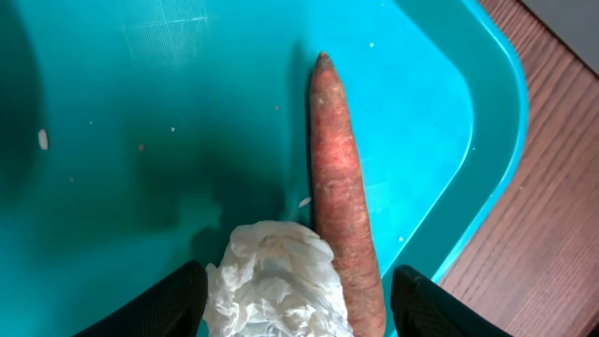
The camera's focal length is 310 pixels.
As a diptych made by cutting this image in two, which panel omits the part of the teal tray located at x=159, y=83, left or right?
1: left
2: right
2
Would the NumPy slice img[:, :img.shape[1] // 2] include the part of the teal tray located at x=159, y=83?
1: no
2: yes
2
